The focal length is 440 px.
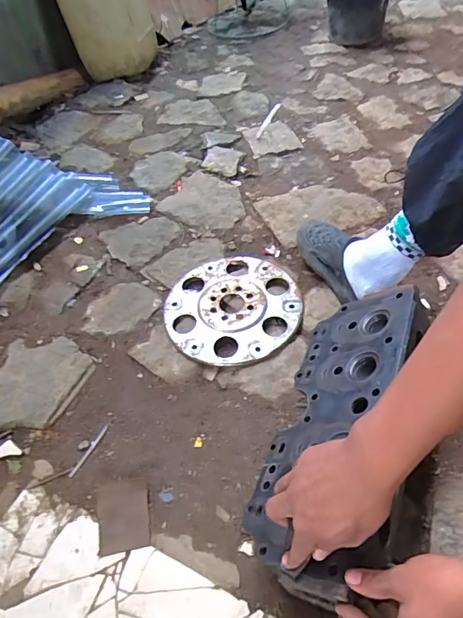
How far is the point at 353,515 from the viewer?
37.5 cm

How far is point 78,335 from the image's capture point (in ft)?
2.78

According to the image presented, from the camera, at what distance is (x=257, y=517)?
542mm

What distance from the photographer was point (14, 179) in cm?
103.3

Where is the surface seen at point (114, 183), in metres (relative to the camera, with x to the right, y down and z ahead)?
(-0.297, -0.319, 1.107)

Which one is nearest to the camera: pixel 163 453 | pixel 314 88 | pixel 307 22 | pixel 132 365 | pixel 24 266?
pixel 163 453

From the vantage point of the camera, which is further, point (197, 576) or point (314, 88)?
point (314, 88)

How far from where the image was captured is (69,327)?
2.820 ft

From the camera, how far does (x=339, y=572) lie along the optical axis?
1.414 ft

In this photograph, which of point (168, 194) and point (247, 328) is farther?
point (168, 194)

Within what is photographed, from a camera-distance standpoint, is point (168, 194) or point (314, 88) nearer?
point (168, 194)

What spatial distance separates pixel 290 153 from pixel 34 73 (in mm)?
879

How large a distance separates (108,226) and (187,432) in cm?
54.9

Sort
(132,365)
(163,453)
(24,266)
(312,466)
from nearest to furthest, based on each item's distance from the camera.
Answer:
1. (312,466)
2. (163,453)
3. (132,365)
4. (24,266)

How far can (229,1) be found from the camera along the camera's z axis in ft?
6.33

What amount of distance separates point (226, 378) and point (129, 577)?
32.7 centimetres

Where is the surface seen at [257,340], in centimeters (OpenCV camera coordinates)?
(4.7, 5.7, 79.2)

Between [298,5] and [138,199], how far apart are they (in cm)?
143.1

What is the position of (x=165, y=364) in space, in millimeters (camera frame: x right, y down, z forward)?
(-121, 101, 798)

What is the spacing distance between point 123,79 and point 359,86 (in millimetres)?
787

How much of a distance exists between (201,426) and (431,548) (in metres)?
0.37

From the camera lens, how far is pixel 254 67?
1.57 meters

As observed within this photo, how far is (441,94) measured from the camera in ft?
4.42
